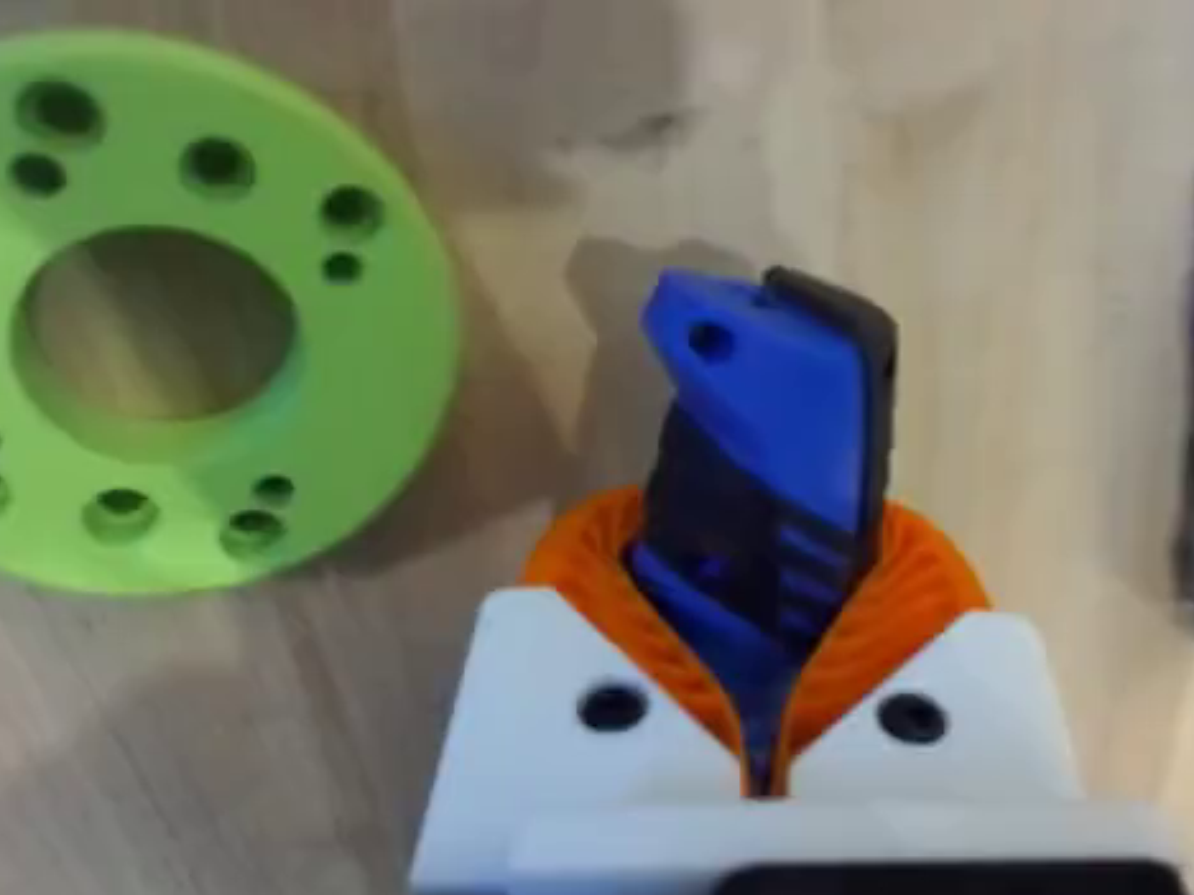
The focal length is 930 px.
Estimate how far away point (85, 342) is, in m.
0.151
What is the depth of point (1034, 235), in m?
0.251
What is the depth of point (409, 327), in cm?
15.6
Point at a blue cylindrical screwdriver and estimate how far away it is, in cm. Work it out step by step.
Position in the image: (769, 498)
Endpoints: (641, 521), (878, 541)
Size in pixels = √((878 − 641)² + (541 − 521)²) = 238 px
Actual size ≈ 4.1 cm
Depth = focal length × actual size ÷ size in pixels = 930 × 4.1 ÷ 238 = 16.0 cm
